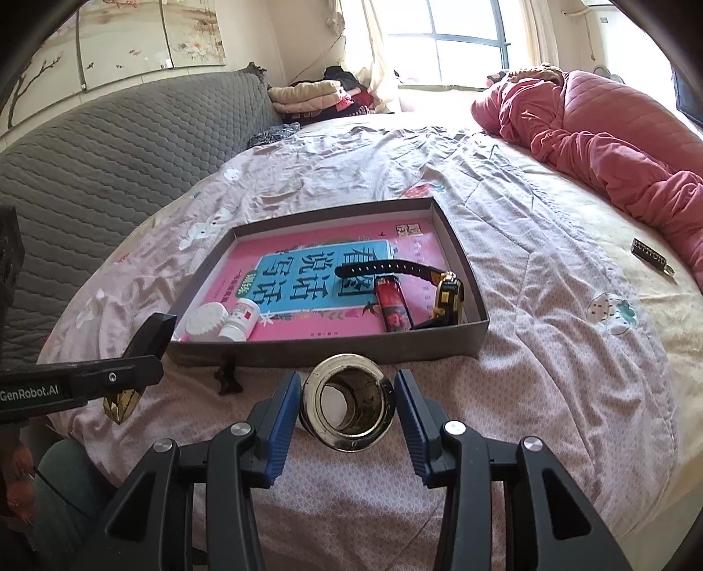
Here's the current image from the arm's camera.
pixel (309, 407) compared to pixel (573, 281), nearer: pixel (309, 407)
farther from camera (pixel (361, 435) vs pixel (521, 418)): pixel (521, 418)
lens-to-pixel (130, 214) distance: 63.1 cm
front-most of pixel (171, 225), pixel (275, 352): pixel (275, 352)
